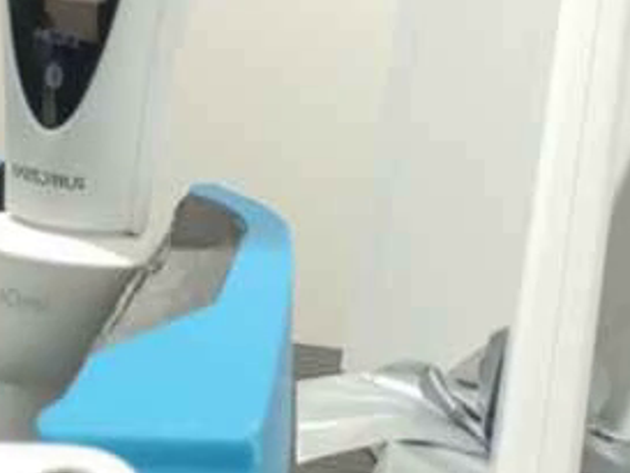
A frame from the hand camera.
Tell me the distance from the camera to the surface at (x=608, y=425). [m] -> 0.350m
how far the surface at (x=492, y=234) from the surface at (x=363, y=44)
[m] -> 0.537m
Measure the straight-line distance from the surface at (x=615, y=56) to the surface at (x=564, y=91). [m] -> 0.016m
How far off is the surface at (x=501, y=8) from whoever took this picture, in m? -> 0.447m
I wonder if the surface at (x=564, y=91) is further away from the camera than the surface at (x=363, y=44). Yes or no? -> no
